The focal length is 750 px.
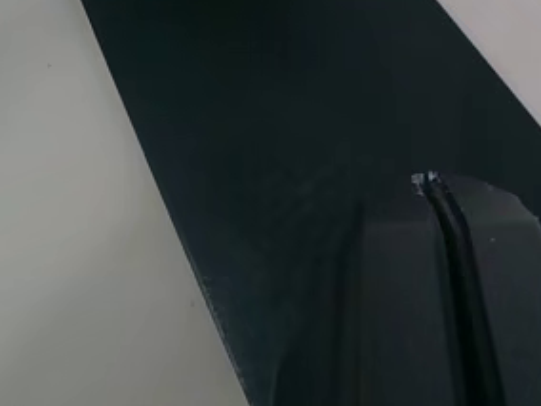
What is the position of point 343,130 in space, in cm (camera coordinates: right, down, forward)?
(1.0, -1.0, 10.8)

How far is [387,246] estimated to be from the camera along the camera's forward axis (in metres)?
0.07

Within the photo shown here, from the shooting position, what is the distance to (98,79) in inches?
4.82

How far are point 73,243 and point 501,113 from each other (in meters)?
0.07

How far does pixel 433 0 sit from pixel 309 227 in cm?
4.7

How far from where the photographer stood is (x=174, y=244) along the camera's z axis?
10.7 centimetres

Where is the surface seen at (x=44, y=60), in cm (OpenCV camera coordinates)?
(-3.7, -2.4, 12.7)

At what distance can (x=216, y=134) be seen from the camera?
11.1 centimetres

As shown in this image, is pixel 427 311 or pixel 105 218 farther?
pixel 105 218

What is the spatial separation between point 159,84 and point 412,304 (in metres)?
0.07

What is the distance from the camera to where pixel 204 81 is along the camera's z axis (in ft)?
0.38

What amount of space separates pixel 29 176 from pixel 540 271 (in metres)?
0.08

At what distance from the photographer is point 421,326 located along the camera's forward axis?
0.210 ft

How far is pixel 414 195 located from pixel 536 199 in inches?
0.86

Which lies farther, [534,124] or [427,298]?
[534,124]

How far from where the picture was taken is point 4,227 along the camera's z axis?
114mm

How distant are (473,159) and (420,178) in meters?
0.01

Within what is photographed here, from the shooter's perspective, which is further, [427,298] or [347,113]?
[347,113]

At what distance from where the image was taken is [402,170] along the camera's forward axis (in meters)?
0.10

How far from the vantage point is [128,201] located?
112 millimetres

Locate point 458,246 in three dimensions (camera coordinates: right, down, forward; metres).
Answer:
(0.018, 0.004, 0.073)
